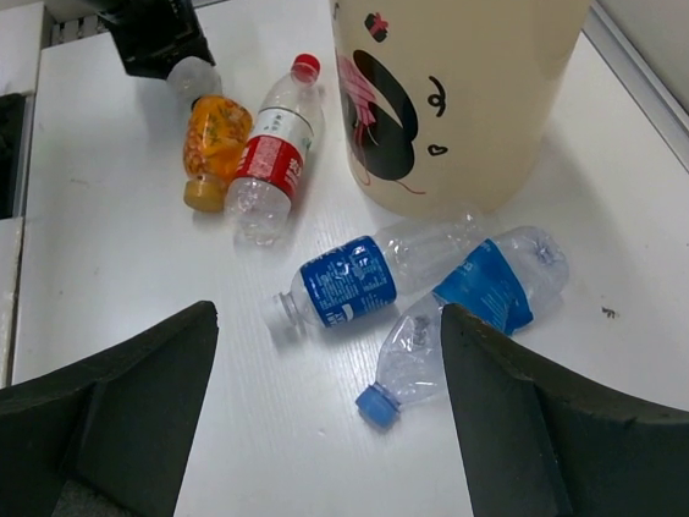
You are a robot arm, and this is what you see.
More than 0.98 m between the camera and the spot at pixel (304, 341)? nope
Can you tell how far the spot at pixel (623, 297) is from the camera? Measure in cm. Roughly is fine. 43 cm
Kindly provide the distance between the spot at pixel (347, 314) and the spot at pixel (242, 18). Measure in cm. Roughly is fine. 48 cm
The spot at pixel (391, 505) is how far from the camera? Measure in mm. 374 mm
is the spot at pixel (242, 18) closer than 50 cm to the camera nope
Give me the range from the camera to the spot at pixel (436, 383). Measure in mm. 407 mm
